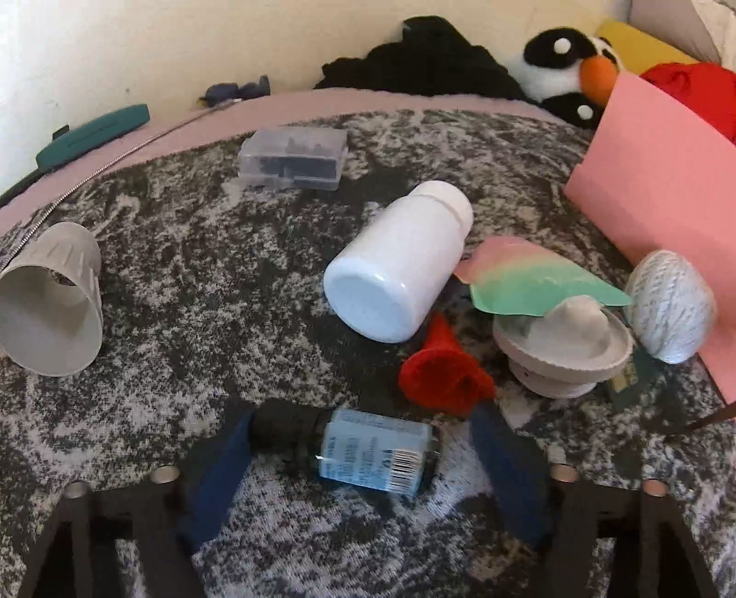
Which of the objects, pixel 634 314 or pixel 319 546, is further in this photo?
pixel 634 314

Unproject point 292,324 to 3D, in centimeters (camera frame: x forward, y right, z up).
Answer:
(13.4, -3.1, -0.7)

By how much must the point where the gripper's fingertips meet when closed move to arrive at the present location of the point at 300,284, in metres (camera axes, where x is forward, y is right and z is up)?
(0.017, -0.030, 0.045)

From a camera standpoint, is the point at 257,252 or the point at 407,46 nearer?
the point at 257,252

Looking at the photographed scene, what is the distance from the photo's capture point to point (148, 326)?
0.123 m

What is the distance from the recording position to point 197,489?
0.062 m

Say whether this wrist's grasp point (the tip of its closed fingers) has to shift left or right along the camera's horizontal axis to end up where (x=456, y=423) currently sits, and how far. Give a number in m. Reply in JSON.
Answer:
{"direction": "right", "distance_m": 0.034}

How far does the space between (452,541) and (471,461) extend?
30 millimetres

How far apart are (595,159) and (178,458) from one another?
12.56 inches

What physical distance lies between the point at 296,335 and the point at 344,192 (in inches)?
4.13

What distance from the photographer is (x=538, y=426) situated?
0.112 m

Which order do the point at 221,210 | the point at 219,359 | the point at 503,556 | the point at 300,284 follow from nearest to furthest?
the point at 503,556 → the point at 219,359 → the point at 300,284 → the point at 221,210

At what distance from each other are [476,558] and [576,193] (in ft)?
0.882

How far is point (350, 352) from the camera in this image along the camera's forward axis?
12.9cm

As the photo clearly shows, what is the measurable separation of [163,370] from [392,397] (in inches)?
3.63

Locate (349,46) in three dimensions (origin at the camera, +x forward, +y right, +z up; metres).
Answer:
(0.385, -0.025, 0.405)

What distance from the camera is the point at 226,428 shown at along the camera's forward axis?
0.087 m

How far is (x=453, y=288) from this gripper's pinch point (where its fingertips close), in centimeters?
6.5

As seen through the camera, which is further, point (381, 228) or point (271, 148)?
point (271, 148)

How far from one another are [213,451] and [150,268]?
11.5 centimetres

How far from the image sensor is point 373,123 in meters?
0.270

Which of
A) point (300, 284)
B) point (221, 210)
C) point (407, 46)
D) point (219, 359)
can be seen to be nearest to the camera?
point (219, 359)

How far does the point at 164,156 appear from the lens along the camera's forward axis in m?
0.220

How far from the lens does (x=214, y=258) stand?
15.2cm

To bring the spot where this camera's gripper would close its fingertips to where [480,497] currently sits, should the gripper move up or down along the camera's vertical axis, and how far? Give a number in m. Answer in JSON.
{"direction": "down", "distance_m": 0.031}

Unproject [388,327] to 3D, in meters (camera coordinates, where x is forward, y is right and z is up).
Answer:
(0.120, 0.008, -0.007)

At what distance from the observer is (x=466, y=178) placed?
0.220m
